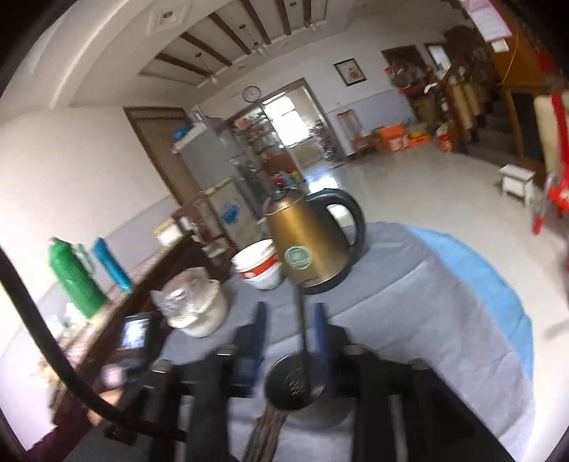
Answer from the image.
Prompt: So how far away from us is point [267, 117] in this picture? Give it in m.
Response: 3.909m

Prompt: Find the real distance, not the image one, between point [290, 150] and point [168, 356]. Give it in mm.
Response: 4492mm

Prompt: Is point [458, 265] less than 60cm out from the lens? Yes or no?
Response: Yes

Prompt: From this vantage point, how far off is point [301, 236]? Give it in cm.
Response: 41.8cm

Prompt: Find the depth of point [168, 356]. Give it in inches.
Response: 20.7in

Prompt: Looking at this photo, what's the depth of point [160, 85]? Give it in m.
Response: 2.089m

